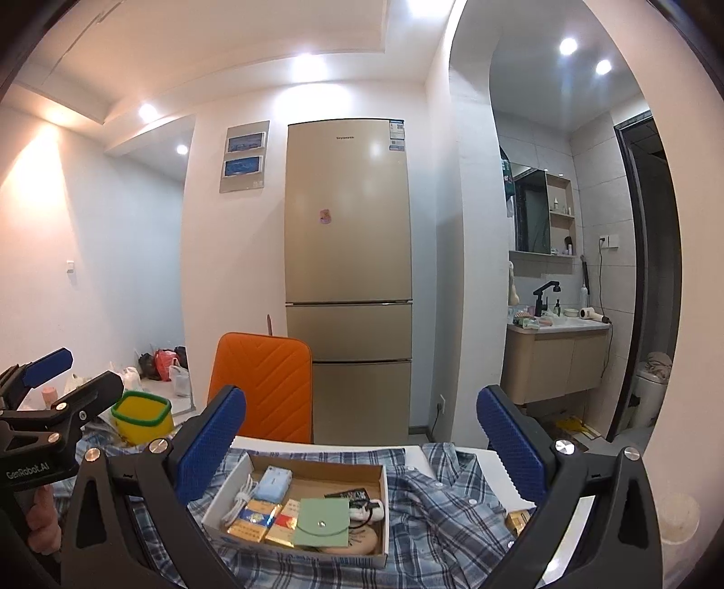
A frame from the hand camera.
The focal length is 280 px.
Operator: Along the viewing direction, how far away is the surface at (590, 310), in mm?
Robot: The estimated depth of the surface at (590, 310) from the camera is 1348 mm.
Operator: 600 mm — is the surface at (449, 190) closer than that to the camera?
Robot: No
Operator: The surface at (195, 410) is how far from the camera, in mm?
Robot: The z-distance from the camera to the surface at (195, 410) is 1846 mm.
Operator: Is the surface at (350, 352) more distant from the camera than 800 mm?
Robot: Yes
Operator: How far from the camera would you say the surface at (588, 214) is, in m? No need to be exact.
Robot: From the lens, the surface at (588, 214) is about 1.46 m away.
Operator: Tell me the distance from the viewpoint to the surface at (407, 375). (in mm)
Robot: The depth of the surface at (407, 375) is 1140 mm.
